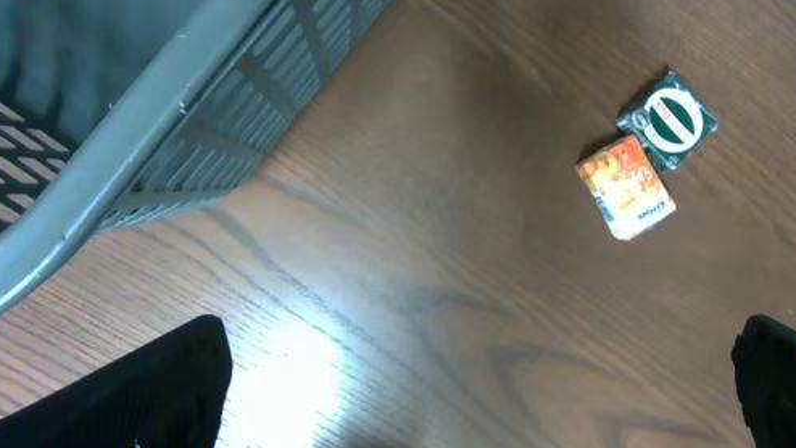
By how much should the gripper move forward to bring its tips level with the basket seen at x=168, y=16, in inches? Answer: 14.0 in
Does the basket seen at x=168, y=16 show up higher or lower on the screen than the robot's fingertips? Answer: Higher
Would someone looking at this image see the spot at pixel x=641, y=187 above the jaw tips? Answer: Yes
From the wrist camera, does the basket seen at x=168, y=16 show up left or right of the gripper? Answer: Left
